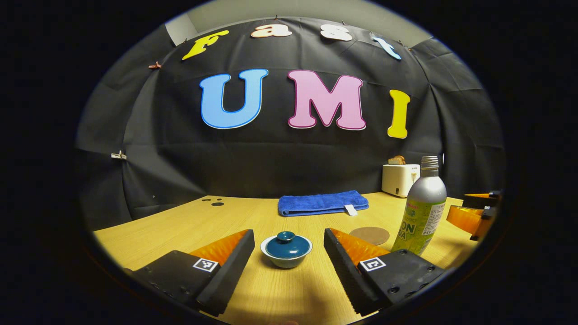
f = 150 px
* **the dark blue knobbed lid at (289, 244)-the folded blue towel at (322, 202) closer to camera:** the dark blue knobbed lid
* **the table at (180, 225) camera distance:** 29 cm
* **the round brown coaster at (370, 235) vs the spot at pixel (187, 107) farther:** the spot at pixel (187, 107)
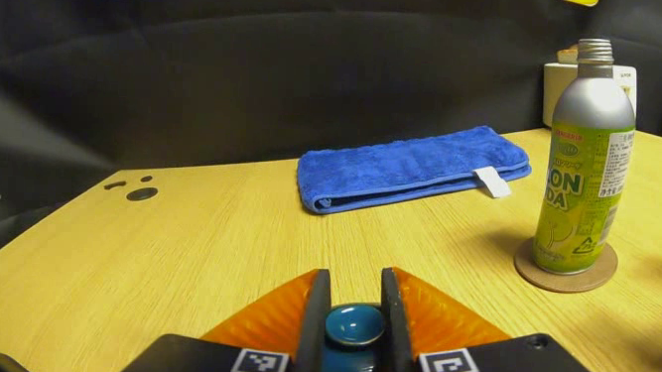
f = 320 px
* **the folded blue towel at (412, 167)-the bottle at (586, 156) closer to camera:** the bottle
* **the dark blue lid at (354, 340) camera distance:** 11 cm
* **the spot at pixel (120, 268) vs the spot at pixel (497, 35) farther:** the spot at pixel (497, 35)
